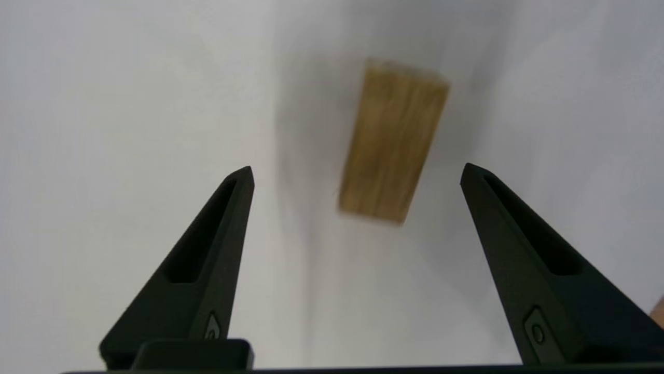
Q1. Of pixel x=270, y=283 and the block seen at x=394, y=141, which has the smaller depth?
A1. block seen at x=394, y=141

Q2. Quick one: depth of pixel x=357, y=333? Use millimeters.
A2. 216

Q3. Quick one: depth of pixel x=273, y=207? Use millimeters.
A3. 172

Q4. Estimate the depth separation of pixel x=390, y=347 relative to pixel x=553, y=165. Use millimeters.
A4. 68

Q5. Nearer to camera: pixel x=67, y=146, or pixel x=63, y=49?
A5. pixel x=63, y=49

